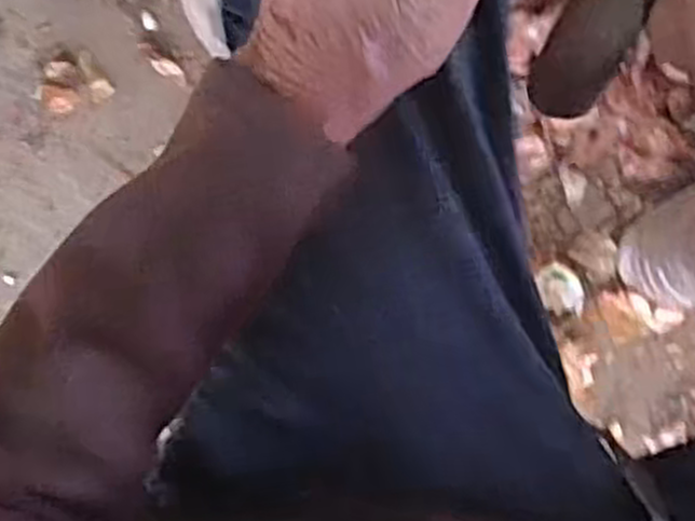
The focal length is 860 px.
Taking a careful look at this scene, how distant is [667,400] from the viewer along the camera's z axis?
86.3cm

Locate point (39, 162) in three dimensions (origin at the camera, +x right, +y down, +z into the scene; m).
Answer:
(-0.291, -0.093, 0.769)

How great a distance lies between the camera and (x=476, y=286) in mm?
374

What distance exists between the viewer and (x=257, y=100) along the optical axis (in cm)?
25.6

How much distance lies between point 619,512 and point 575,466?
0.95 inches

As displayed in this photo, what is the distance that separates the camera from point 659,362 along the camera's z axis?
852 mm

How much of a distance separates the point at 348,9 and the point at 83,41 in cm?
59.2

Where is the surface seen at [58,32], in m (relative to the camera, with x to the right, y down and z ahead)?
(-0.267, -0.211, 0.747)

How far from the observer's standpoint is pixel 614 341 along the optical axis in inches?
33.33

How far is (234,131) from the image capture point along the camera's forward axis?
10.16 inches

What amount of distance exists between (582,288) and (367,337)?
0.51 m

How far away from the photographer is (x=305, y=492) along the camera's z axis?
36.3cm

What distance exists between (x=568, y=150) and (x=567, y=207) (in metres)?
0.05

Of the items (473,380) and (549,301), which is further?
(549,301)

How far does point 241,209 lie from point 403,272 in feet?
0.36

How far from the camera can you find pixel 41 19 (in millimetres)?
744

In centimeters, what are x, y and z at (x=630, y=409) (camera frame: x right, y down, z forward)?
(25.2, 13.3, 86.2)

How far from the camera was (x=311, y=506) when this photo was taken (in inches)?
14.19

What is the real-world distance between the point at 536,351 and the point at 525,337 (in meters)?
0.01
